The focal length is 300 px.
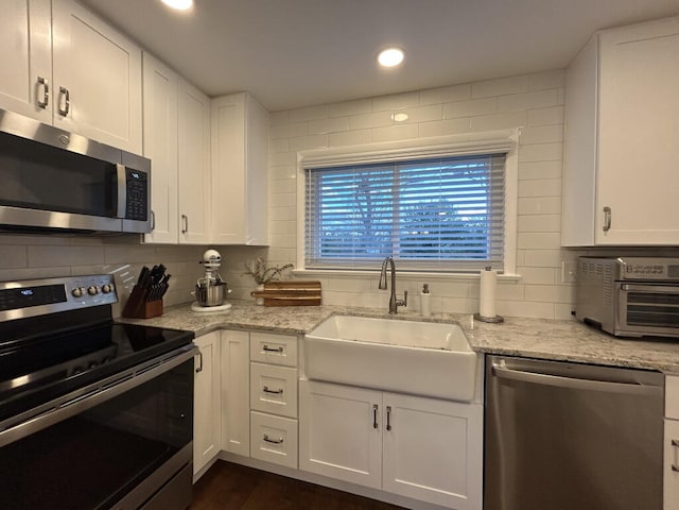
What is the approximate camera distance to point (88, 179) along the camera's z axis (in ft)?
4.13

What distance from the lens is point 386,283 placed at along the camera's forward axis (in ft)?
6.66

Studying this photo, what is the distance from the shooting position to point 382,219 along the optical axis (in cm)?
214

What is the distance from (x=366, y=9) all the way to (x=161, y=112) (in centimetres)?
123

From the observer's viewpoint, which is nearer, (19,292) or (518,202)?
(19,292)

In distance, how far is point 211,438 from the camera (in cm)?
163

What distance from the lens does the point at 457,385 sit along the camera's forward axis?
52.0 inches

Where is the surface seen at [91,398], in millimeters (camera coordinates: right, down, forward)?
(-822, 477, 980)

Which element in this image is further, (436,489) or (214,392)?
(214,392)

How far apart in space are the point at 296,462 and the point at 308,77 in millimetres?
2253

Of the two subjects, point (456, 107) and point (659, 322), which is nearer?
point (659, 322)

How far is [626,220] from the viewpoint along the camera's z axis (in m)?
1.40

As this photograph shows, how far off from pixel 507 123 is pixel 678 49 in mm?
707

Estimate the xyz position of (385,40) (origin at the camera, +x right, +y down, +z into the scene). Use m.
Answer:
(0.24, -1.09, 1.51)

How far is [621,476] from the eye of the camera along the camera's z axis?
45.8 inches

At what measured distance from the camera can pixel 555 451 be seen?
4.01 ft

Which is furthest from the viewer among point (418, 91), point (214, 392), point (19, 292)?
point (418, 91)

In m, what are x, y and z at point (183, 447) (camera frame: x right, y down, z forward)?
(-0.73, 0.90, 1.38)

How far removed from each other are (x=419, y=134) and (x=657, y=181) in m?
1.22

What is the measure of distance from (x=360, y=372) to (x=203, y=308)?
3.67 feet

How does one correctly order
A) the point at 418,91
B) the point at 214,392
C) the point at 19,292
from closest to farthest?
1. the point at 19,292
2. the point at 214,392
3. the point at 418,91

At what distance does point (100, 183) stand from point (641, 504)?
257 cm

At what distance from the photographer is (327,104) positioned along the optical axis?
220 centimetres
